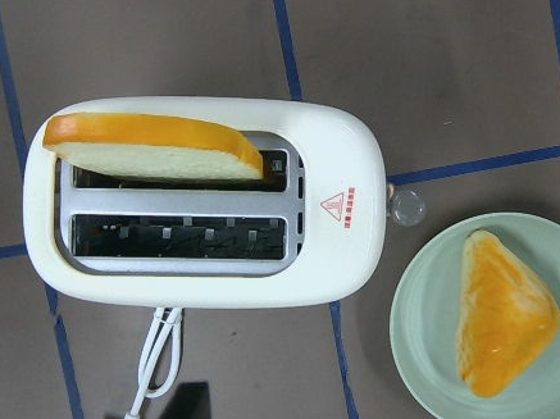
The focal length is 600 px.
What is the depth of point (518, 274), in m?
0.498
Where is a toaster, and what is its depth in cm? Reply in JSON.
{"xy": [294, 236], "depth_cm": 36.6}
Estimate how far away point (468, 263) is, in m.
0.506
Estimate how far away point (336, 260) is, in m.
0.362
